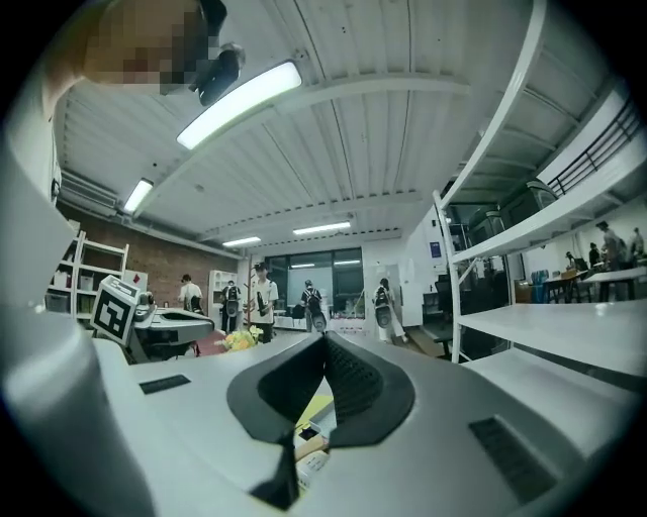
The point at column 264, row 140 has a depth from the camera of 1.41 m.
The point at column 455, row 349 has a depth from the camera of 0.77 m.
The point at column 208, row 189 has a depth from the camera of 2.04 m.
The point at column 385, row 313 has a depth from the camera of 2.75 m.
